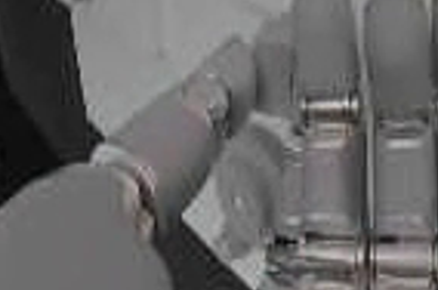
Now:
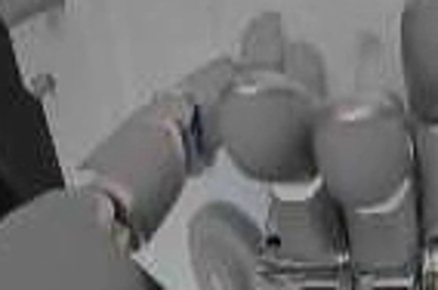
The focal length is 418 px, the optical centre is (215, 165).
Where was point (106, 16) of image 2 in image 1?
out of view
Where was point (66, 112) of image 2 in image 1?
[99, 20]
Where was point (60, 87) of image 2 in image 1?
out of view
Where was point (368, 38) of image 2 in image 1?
out of view
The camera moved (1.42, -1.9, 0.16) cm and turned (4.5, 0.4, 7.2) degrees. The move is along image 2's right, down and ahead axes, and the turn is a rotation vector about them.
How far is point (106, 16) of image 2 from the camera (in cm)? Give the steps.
Same point in image 1: out of view, so can't triangulate
Depth ≈ 22.0 cm
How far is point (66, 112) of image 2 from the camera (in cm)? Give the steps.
Same point in image 1: (99, 20)
Lens distortion: too large to triangulate
Depth ≈ 29.7 cm
